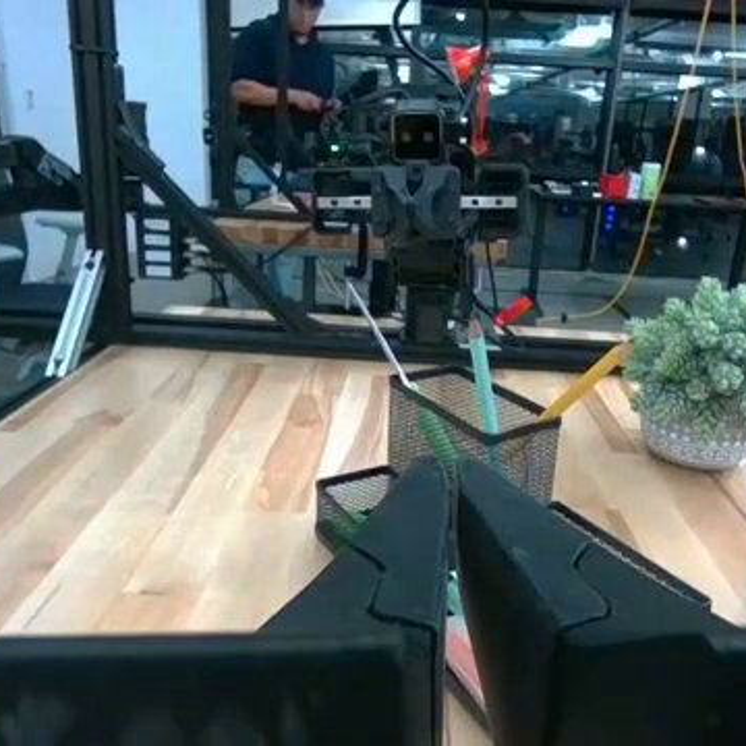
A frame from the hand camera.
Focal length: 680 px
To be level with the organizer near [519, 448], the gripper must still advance 22.6 cm.
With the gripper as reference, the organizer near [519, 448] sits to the right.
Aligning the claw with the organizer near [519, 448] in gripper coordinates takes 5.2 cm right and 11.0 cm down.
